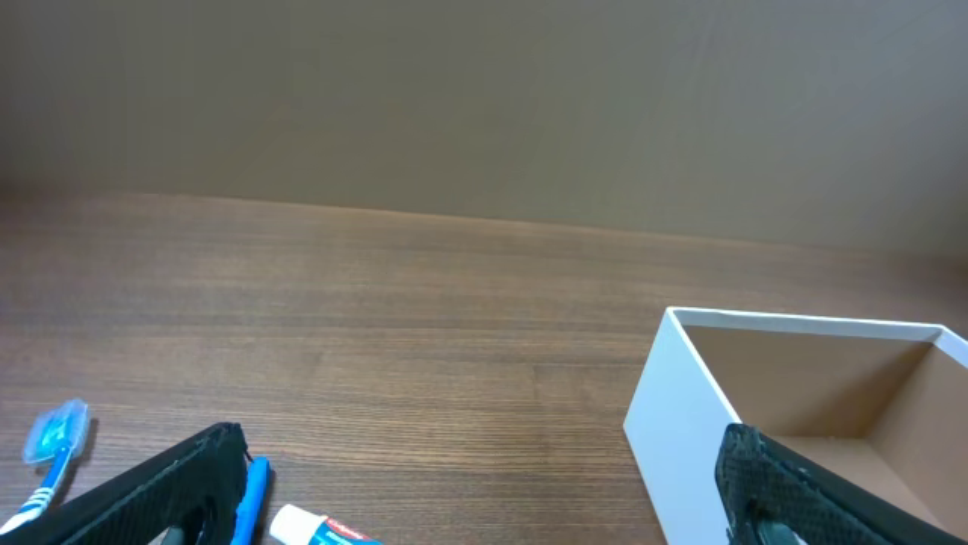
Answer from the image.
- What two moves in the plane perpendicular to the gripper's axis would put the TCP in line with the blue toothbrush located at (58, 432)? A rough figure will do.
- 235 millimetres to the left; 124 millimetres down
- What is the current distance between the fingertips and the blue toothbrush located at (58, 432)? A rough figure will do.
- 296 millimetres
